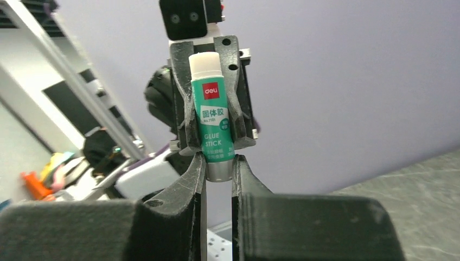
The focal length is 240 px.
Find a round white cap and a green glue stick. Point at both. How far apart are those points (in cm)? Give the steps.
Round white cap: pixel (205, 61), depth ≈ 13.8 cm
Green glue stick: pixel (208, 84), depth ≈ 13.5 cm
Gap across the image ≈ 1.4 cm
Depth gap = 13.8 - 13.5 = 0.3 cm
Distance = sqrt(gap across the image^2 + depth gap^2) = sqrt(1.4^2 + 0.3^2) = 1.4 cm
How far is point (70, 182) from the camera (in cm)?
304.7
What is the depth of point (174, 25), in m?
0.229
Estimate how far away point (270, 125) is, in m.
0.693
